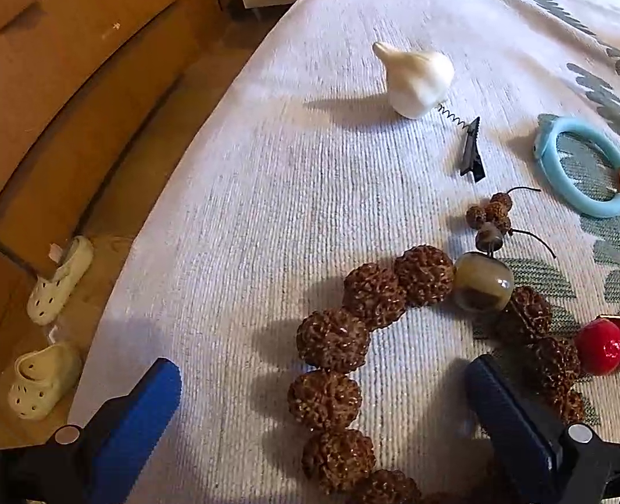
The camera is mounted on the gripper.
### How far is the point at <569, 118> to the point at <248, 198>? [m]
About 0.176 meters, straight-line.

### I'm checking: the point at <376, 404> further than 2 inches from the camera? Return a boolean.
True

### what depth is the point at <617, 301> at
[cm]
It's roughly 10.5 centimeters from the lens.

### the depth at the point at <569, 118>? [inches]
5.8 inches or so.

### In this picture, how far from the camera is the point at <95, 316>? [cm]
About 67.2 centimeters.

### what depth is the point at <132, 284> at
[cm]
Estimated at 16.2 centimeters.

